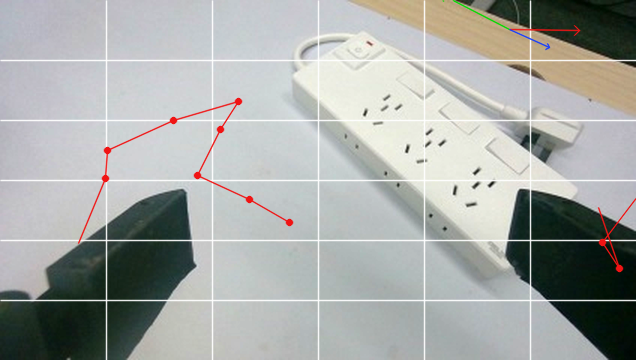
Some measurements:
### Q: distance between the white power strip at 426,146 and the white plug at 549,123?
I'd say 88 millimeters.

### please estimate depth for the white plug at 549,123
Maybe 233 millimeters.

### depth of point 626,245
I'd say 63 millimeters.

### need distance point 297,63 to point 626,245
About 275 millimeters.

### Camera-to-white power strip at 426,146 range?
Approximately 240 millimeters.

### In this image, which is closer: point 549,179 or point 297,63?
Point 549,179, it seems.

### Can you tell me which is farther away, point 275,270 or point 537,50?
Point 537,50 is the more distant one.

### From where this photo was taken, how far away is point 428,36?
About 325 millimeters.

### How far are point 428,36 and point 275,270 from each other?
It's about 269 millimeters.

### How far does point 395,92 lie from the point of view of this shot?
It's about 261 millimeters away.

